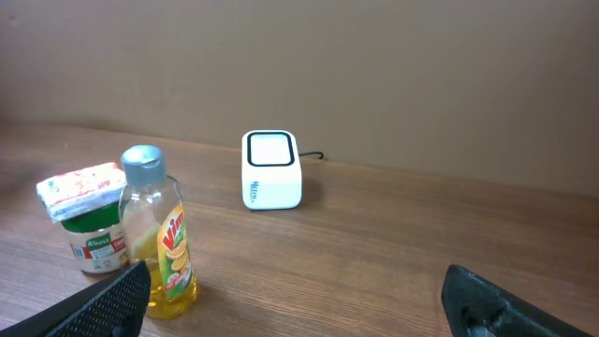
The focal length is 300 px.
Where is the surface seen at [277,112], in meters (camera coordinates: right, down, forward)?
(-0.039, -0.113, 0.624)

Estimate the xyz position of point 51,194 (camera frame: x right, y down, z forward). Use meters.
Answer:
(-0.227, 0.024, 0.278)

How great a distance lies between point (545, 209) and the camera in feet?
1.604

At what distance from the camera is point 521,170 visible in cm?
54.6

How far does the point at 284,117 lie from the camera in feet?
2.045

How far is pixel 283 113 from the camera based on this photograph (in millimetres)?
621

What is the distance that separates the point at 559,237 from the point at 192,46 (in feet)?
2.297

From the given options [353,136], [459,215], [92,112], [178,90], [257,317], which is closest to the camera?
[257,317]

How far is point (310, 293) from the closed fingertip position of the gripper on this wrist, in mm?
248

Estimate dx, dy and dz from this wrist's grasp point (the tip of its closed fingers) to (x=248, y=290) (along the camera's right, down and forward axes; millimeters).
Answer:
(-51, 96, 227)

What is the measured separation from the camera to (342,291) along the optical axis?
32.5 cm

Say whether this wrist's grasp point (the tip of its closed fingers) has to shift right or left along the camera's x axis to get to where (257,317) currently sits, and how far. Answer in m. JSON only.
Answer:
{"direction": "left", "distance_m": 0.037}

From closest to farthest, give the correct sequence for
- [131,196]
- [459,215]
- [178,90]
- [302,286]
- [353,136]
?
1. [131,196]
2. [302,286]
3. [459,215]
4. [353,136]
5. [178,90]

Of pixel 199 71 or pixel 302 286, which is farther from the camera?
pixel 199 71

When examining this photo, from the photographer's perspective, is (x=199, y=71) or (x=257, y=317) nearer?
(x=257, y=317)

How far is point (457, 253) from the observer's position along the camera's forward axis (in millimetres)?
386

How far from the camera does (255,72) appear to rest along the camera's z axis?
59.9 cm

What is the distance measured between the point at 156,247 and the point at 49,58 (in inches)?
29.13

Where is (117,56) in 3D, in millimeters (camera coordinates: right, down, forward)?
(-396, -246, 666)

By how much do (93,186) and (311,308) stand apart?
0.810ft

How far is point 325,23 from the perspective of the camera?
52.8cm

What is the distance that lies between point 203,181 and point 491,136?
1.697 ft

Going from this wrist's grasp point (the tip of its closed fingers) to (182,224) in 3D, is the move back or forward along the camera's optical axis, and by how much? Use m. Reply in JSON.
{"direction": "forward", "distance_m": 0.179}

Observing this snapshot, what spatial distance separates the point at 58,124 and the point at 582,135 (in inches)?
44.46

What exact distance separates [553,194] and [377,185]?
31.3 cm

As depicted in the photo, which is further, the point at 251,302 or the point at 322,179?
the point at 322,179

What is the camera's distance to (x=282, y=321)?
0.289m
